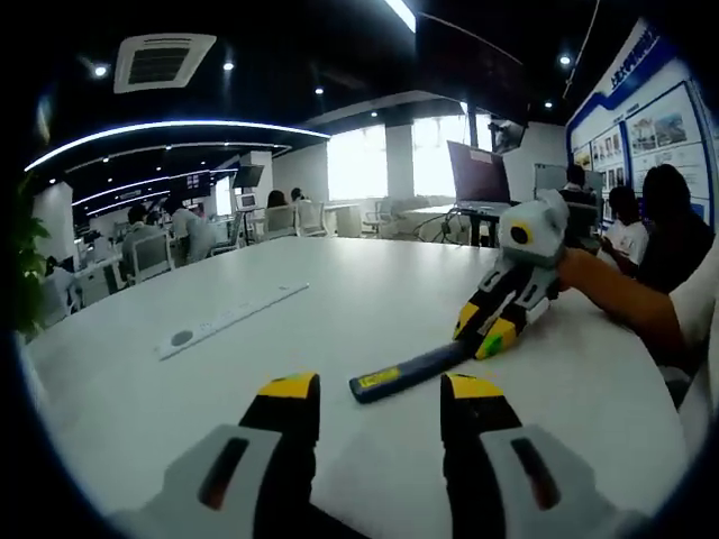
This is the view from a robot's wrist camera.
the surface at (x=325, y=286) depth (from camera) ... 429 millimeters.
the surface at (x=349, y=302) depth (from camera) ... 360 millimeters.
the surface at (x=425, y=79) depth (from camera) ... 556 millimeters.
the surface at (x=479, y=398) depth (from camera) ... 81 millimeters.
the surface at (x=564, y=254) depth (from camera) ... 219 millimeters.
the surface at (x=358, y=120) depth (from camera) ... 4407 millimeters.
